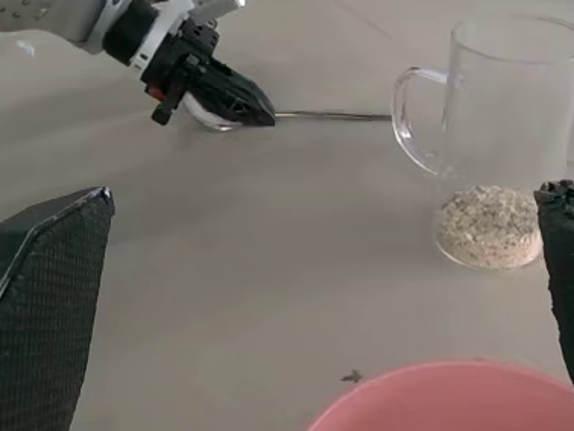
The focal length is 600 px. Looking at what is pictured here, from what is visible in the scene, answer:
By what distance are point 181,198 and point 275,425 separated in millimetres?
179

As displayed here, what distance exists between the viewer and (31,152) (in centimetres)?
45.2

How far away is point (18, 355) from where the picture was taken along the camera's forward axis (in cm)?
6.6

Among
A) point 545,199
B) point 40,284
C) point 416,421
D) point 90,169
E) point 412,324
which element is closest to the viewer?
point 40,284

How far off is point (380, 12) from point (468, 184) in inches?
15.21

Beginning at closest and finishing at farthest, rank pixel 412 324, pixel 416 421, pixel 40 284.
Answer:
pixel 40 284 < pixel 416 421 < pixel 412 324

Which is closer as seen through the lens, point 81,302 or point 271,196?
point 81,302

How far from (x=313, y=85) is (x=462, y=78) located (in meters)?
0.227

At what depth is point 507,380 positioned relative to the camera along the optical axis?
232 millimetres

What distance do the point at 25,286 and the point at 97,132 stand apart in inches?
16.72

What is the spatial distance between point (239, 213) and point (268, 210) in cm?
1.8

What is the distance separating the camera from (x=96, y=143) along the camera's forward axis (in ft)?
1.495

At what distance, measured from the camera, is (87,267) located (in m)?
0.088

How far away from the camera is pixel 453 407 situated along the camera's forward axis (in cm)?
23.6

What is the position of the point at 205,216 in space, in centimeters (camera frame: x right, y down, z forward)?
(-5.2, 0.0, 38.3)

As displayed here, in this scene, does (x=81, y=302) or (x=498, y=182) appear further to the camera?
(x=498, y=182)

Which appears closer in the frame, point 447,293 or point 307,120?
point 447,293

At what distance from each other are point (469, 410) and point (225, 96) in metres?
0.278

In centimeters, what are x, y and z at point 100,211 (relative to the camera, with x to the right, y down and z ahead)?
(-3.0, -0.1, 9.5)

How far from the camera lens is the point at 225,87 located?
42.9 centimetres

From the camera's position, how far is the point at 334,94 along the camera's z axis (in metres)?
0.490

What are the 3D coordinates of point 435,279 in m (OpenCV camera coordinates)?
(0.080, 0.034, 0.331)

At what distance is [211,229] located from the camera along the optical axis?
37.2cm
